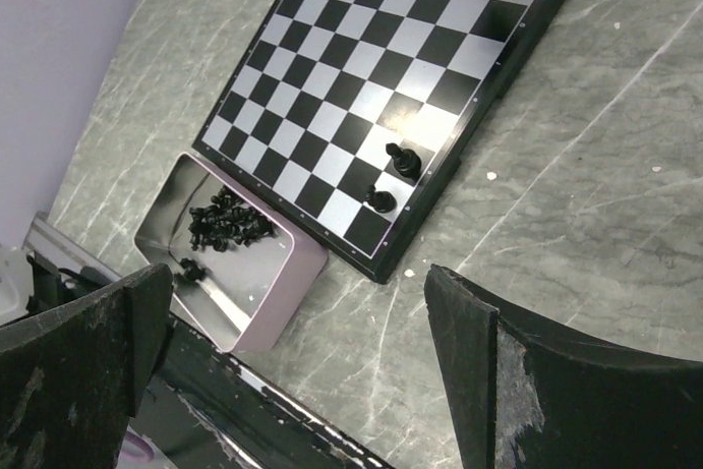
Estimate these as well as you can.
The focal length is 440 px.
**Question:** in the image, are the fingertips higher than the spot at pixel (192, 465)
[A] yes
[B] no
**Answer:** A

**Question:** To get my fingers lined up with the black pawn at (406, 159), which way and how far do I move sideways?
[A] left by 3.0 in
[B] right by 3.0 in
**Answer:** B

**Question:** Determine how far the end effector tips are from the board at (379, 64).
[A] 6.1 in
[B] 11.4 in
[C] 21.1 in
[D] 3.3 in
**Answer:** B

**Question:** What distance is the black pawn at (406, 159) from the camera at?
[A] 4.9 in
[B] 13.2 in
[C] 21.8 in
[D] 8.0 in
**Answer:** B

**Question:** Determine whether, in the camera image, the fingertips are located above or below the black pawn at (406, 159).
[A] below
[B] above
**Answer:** A

